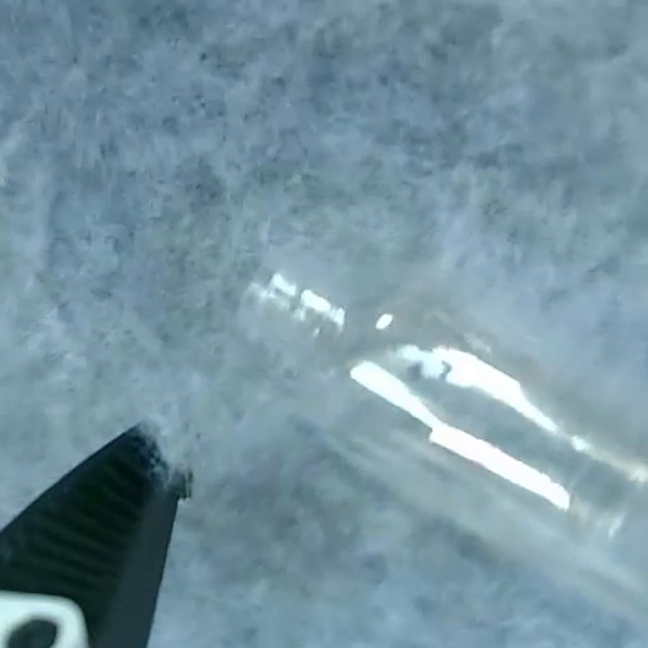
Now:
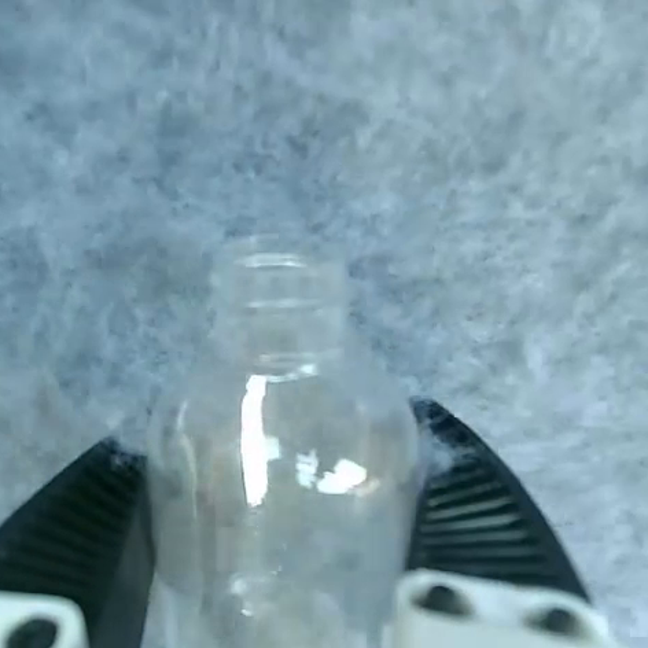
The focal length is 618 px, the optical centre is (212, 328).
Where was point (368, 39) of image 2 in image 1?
out of view
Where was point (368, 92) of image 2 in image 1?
out of view
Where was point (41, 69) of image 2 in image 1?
out of view
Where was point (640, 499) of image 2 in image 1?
out of view
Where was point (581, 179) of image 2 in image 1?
out of view
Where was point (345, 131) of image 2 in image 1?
out of view
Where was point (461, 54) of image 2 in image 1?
out of view
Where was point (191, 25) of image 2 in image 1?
out of view
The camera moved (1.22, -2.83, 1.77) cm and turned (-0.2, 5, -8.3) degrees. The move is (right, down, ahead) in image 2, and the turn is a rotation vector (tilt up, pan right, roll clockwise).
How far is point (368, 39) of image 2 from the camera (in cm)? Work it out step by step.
In image 1: out of view, so can't triangulate
Depth ≈ 8.6 cm
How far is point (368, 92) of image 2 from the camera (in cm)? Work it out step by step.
In image 1: out of view, so can't triangulate
Depth ≈ 8.9 cm
